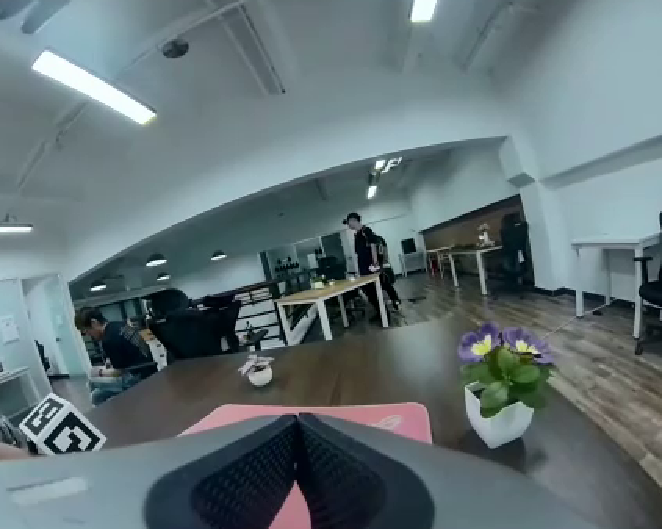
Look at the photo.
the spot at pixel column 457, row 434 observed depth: 0.26m
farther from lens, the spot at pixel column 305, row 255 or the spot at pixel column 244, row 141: the spot at pixel column 305, row 255
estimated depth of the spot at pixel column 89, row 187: 2.87m
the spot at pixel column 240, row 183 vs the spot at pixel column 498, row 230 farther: the spot at pixel column 498, row 230
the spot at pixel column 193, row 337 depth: 1.14m
